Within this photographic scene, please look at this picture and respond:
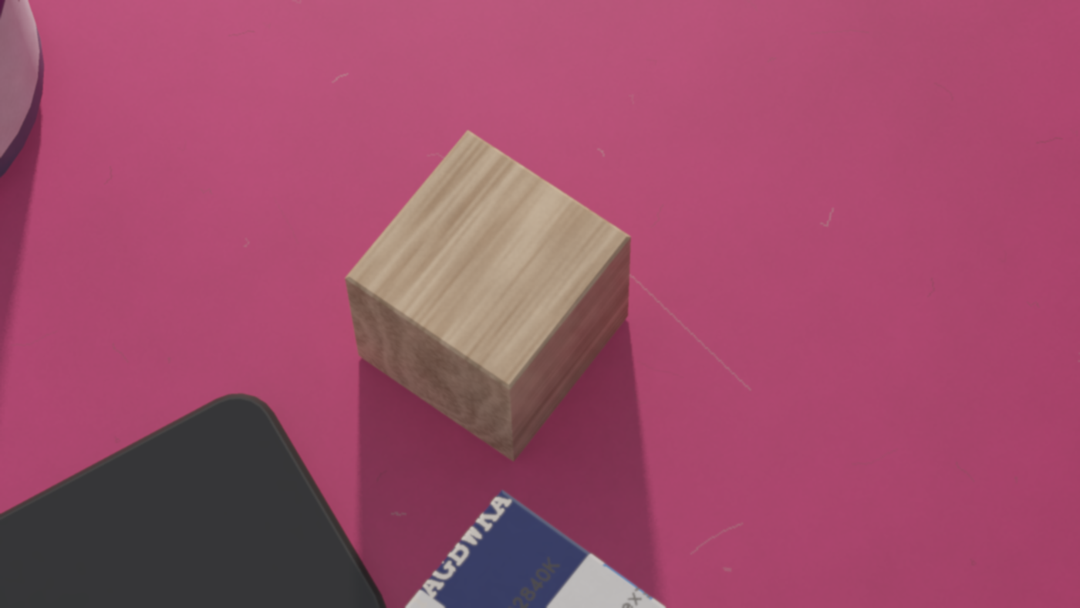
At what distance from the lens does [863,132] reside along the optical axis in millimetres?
699

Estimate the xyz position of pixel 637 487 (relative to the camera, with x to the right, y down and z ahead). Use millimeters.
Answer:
(22, 40, 664)

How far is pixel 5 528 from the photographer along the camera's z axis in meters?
0.653

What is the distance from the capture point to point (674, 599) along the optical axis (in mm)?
653

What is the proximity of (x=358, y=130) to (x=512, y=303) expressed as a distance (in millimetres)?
85

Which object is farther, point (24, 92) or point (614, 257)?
point (24, 92)

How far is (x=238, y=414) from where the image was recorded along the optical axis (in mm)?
663

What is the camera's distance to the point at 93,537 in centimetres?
65.2

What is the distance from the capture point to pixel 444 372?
2.120ft

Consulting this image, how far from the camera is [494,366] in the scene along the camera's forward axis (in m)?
0.629

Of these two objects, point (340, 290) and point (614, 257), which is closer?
point (614, 257)

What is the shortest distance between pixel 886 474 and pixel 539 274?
93 mm

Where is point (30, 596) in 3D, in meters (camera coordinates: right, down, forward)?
(-0.110, 0.063, 0.647)

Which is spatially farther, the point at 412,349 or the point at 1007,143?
the point at 1007,143

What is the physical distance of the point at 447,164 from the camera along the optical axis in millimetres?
648

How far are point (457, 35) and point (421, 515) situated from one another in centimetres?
12.0

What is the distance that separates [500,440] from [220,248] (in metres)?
0.083

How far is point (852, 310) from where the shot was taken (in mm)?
680

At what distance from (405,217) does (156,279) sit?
7.4 cm

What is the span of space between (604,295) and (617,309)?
18 mm

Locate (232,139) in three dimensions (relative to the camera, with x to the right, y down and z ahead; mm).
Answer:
(-72, -38, 700)
